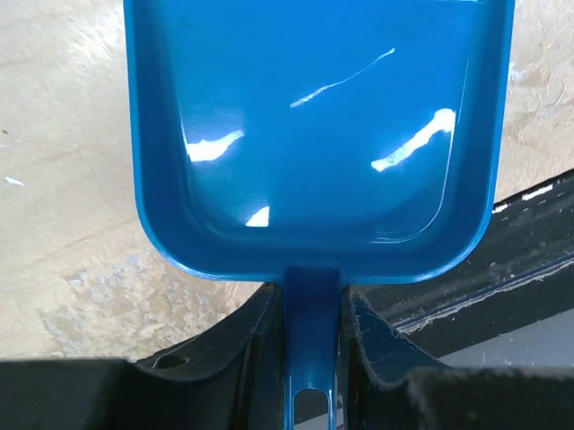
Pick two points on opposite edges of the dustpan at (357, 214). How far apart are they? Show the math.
Actual size ≈ 11.0 cm
Endpoints: (138, 214), (491, 214)
Apparent size = 491 − 138 = 353 px
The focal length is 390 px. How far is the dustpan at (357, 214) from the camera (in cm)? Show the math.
Distance = focal length × actual size / apparent size = 390 × 11.0 / 353 = 12.2 cm
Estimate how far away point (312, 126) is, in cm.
13.1
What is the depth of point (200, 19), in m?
0.121
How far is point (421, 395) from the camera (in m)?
0.032
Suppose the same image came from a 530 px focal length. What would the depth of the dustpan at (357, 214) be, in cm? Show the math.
Distance = focal length × actual size / apparent size = 530 × 11.0 / 353 = 16.5 cm
